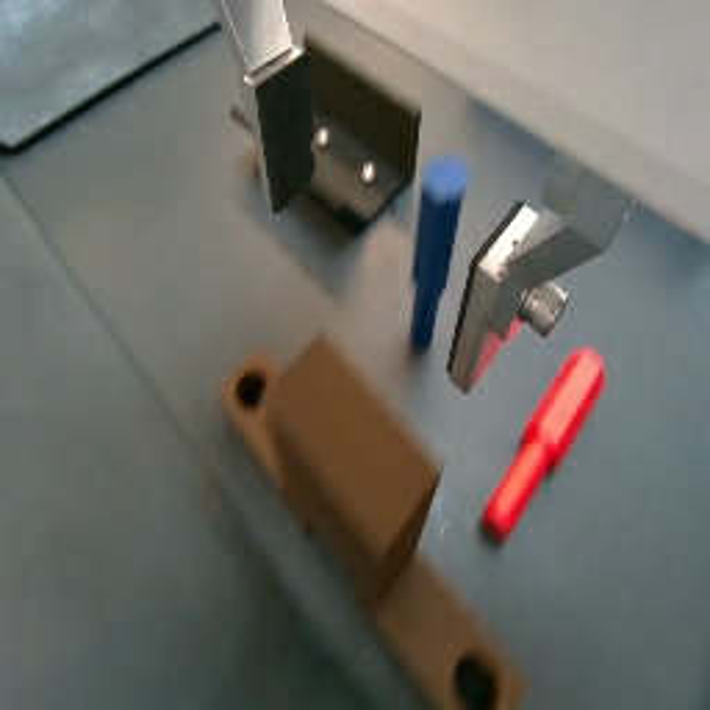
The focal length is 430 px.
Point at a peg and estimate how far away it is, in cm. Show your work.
Pixel: (436, 245)
Edge pixels: (411, 346), (449, 159)
Size in pixels = √((449 - 411)² + (346 - 159)²) = 191 px
Real size ≈ 10.1 cm
Depth = focal length × real size / size in pixels = 430 × 10.1 / 191 = 22.7 cm
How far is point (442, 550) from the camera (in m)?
0.229
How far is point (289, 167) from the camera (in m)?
0.158
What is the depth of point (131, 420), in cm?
23.6
